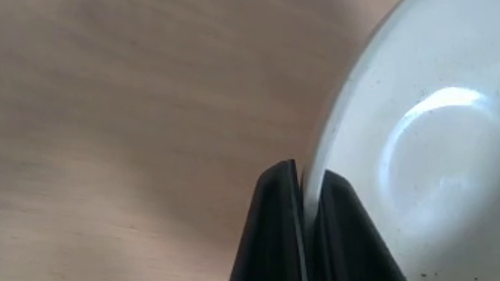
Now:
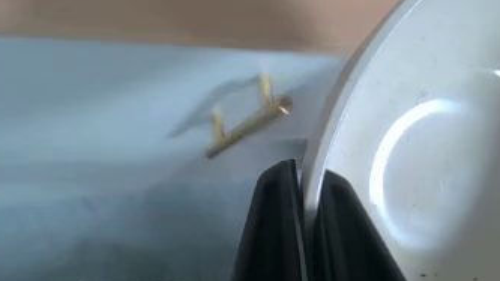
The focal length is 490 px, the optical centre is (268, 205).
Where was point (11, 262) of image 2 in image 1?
out of view
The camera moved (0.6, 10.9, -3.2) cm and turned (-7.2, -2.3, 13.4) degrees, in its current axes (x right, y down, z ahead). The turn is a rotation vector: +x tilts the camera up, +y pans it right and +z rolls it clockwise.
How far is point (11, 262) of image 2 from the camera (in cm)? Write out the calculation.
Match in image 1: out of view, so can't triangulate
Estimated depth ≈ 78.9 cm
